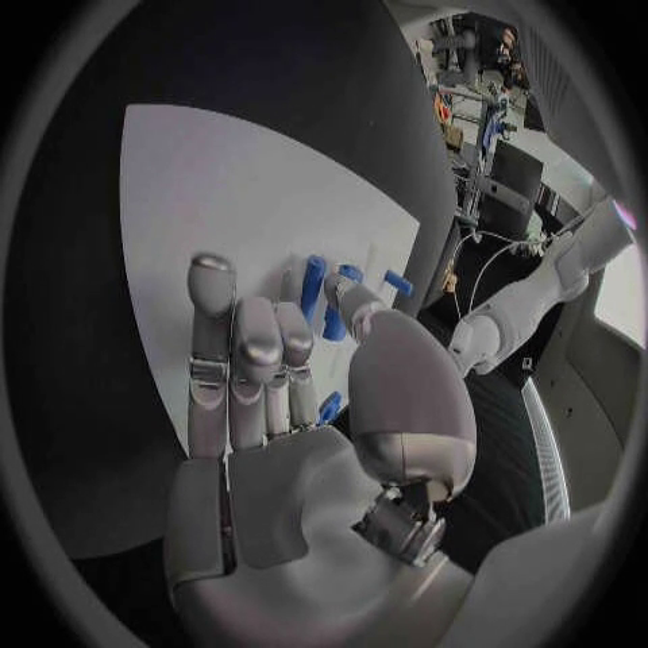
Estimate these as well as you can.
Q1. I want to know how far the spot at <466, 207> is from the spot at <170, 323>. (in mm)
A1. Looks like 1337 millimetres.

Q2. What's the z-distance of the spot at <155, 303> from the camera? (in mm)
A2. It's about 83 millimetres away.

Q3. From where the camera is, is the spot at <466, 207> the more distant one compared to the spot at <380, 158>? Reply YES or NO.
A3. YES

